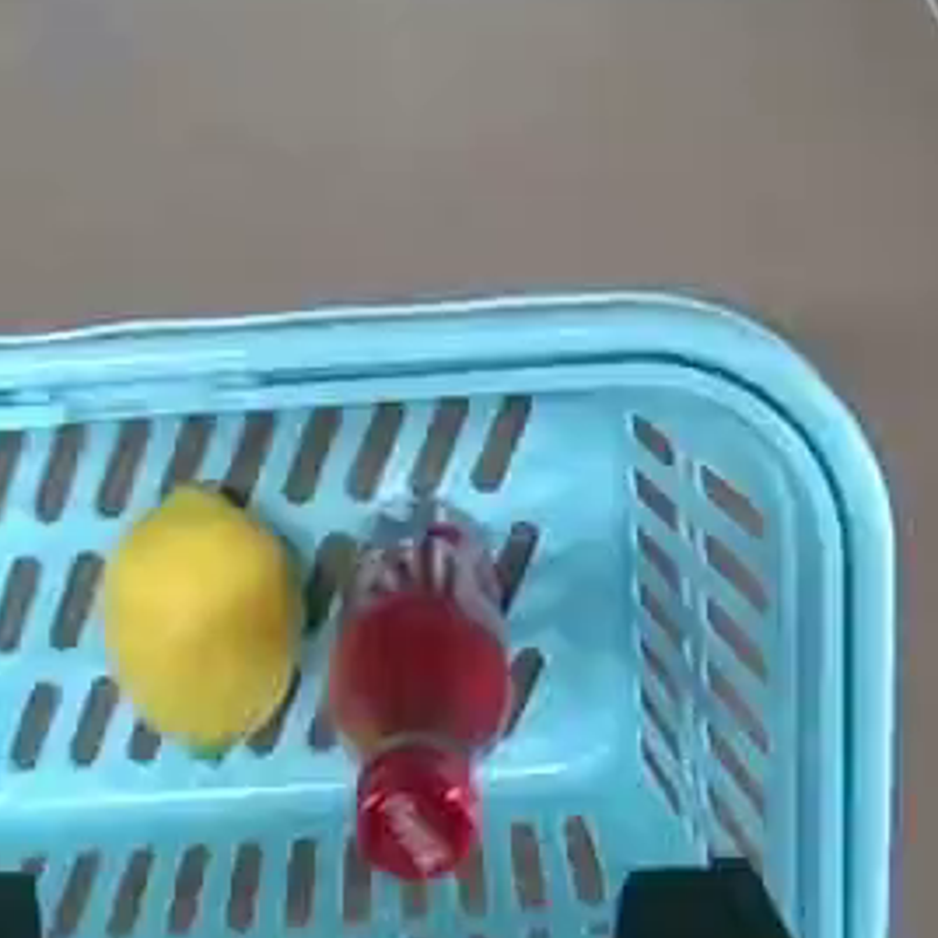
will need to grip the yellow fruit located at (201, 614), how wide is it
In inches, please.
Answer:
Around 3.0 in, I'd say.
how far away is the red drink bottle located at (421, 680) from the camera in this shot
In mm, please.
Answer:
Somewhere near 344 mm.
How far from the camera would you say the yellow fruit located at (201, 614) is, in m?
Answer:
It's 0.423 m away.
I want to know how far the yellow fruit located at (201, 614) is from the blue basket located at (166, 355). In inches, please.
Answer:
Estimated: 6.3 in.
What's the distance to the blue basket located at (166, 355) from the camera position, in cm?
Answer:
28.0 cm or so.
